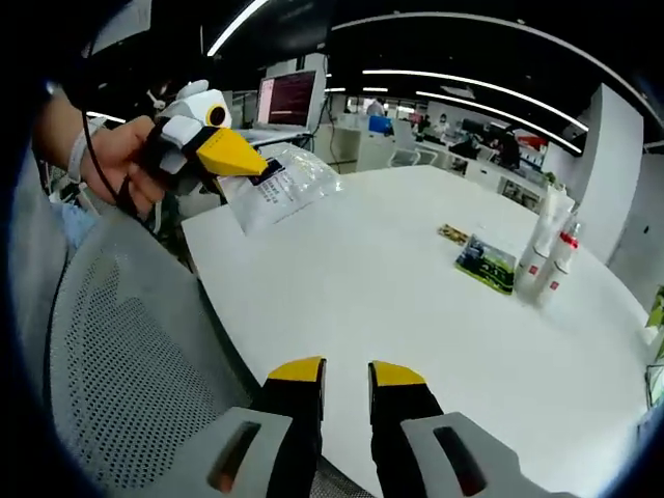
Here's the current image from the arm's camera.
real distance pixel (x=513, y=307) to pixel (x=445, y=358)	16.6 centimeters
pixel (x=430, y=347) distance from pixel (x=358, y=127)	323.3 centimeters
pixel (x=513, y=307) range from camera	26.0 centimeters
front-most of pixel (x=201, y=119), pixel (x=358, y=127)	pixel (x=201, y=119)
